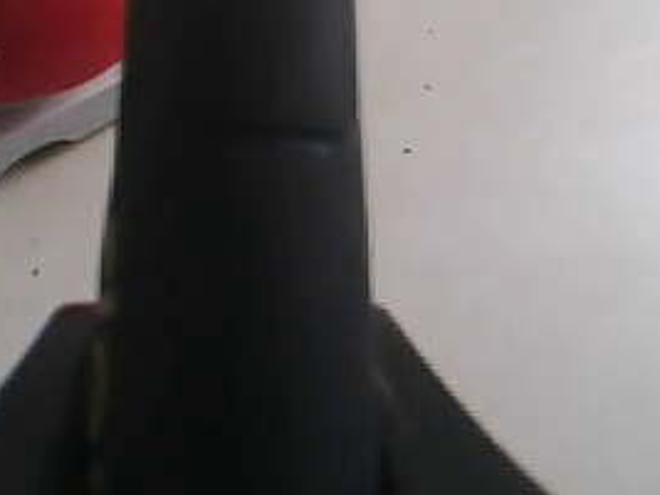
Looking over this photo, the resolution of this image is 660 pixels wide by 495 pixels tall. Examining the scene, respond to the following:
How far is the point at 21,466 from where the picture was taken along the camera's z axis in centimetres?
8.3

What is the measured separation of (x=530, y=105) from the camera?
0.358m

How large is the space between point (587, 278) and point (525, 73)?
0.065 meters

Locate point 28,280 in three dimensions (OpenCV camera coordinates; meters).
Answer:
(-0.072, 0.008, 0.290)

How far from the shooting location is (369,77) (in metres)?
0.345

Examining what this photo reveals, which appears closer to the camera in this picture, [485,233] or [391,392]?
[391,392]

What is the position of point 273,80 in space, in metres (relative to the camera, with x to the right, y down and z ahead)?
(-0.004, -0.012, 0.087)

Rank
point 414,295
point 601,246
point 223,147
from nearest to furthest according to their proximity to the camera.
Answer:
point 223,147 → point 414,295 → point 601,246

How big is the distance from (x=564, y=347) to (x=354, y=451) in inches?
9.81

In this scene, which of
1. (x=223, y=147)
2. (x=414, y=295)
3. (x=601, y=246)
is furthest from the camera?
(x=601, y=246)

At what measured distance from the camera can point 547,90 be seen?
0.363 meters

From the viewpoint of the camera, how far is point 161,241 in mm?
85

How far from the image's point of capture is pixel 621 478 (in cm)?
31.7

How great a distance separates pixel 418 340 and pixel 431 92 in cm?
7.6

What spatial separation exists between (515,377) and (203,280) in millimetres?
243

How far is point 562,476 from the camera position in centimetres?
31.2

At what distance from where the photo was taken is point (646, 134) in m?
0.366

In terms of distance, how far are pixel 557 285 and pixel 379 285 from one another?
0.050 meters

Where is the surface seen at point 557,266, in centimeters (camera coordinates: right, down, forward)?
(6.0, 0.4, 33.7)

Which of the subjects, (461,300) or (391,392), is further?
(461,300)

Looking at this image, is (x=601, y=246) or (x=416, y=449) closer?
(x=416, y=449)

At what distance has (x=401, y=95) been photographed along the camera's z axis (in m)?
0.346
